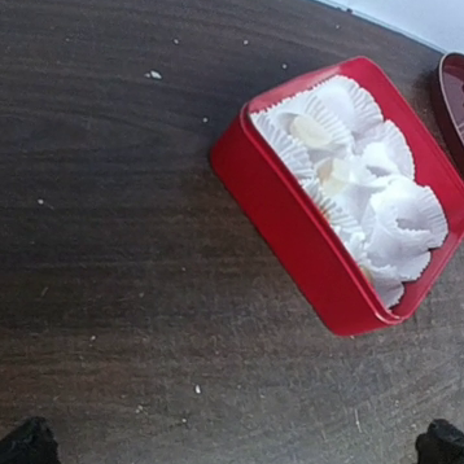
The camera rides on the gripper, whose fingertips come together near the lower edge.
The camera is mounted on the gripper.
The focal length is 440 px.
Are my fingertips within 11 centimetres of the red box at [265, 188]?
1. Yes 2. No
2.
